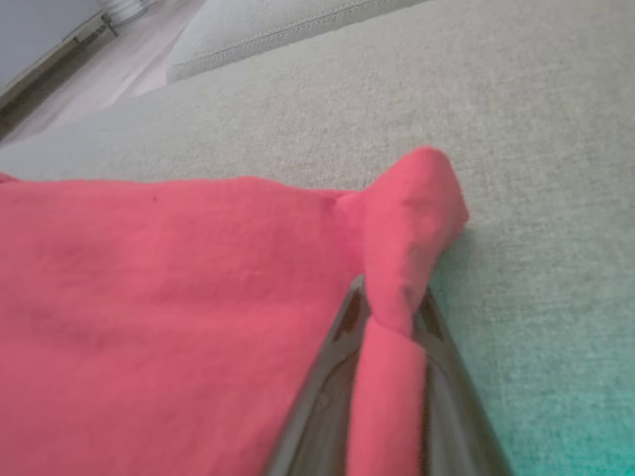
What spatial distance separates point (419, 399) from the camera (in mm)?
62

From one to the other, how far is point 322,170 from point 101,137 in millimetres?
210

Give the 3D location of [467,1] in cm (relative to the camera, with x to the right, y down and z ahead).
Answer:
(8.9, -14.2, 22.0)

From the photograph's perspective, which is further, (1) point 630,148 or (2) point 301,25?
(2) point 301,25

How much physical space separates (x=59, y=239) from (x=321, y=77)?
15.0cm

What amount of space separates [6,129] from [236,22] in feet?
7.522

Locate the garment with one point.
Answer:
(119, 292)

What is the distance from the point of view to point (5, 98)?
226.8cm

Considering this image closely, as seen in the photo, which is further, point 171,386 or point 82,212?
point 82,212

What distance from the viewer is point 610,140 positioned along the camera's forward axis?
0.101 m

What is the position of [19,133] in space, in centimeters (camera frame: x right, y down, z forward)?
(-141.1, -49.7, 205.8)

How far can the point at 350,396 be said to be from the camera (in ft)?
0.220

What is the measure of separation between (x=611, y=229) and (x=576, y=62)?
0.268 feet

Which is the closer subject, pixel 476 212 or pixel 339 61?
pixel 476 212

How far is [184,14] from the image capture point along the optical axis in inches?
99.07

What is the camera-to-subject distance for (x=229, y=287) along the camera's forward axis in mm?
95

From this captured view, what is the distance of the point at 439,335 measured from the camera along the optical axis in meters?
0.071

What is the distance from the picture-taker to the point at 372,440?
5.9cm
